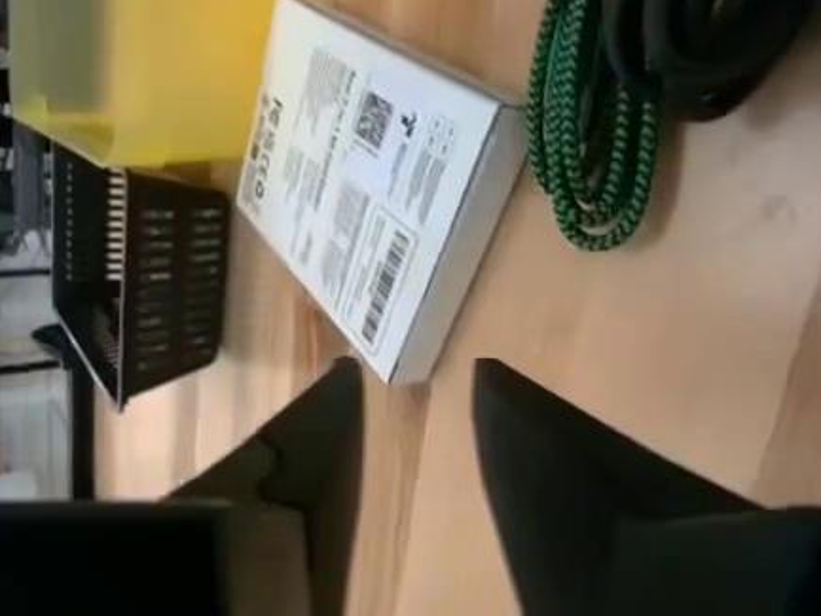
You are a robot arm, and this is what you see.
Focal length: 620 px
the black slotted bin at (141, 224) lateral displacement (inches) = 4 left
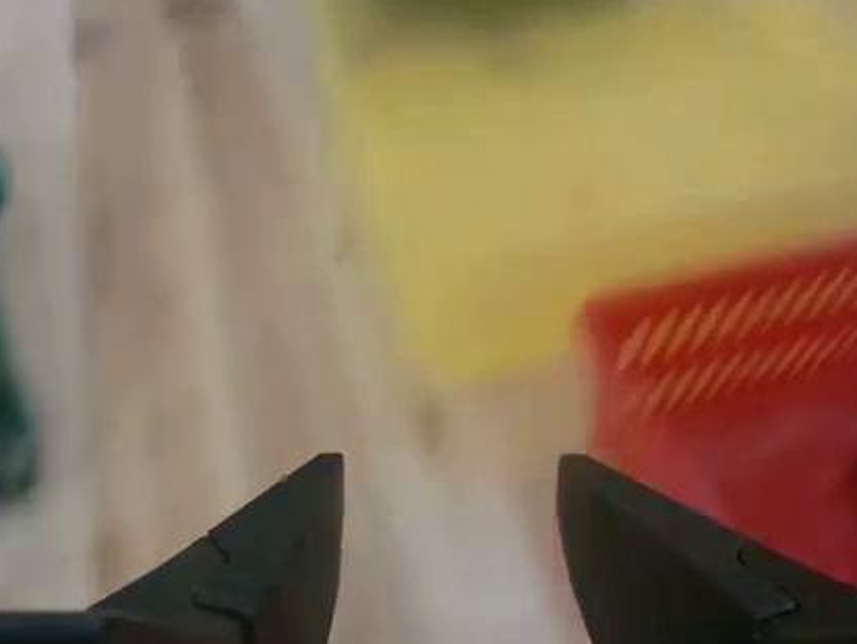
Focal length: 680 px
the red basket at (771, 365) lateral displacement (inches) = 4 right
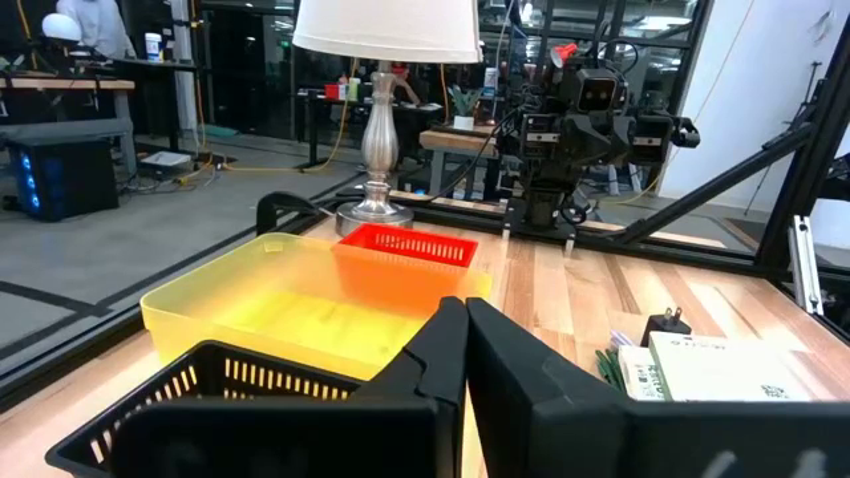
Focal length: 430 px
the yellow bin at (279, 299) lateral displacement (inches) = 7 left
